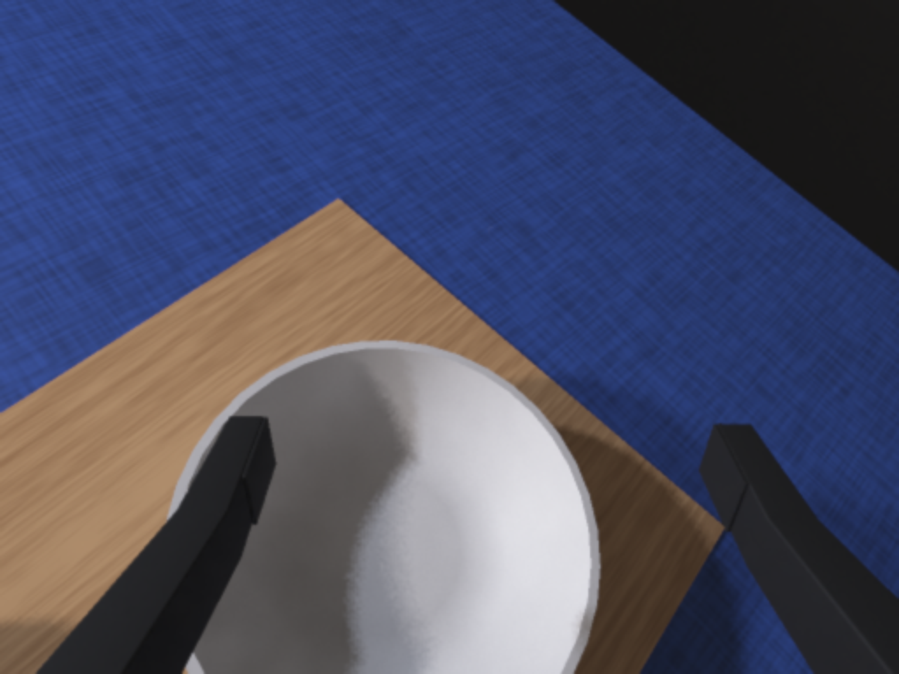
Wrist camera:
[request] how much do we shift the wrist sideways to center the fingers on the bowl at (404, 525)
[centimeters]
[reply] 2.4 cm left
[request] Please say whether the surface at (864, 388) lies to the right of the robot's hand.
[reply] yes
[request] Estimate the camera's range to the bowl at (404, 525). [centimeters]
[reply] 21.4 cm
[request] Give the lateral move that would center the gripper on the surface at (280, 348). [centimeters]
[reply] 7.3 cm left
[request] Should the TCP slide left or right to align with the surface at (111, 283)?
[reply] left
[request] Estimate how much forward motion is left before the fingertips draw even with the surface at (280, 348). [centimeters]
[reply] 9.8 cm
